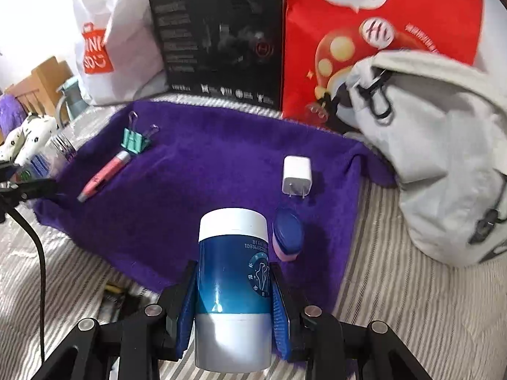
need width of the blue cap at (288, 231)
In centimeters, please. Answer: 2.2 cm
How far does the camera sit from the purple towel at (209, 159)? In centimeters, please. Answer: 25.6 cm
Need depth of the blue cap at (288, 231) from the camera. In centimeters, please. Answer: 16.2 cm
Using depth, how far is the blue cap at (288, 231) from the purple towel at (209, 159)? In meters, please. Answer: 0.138 m
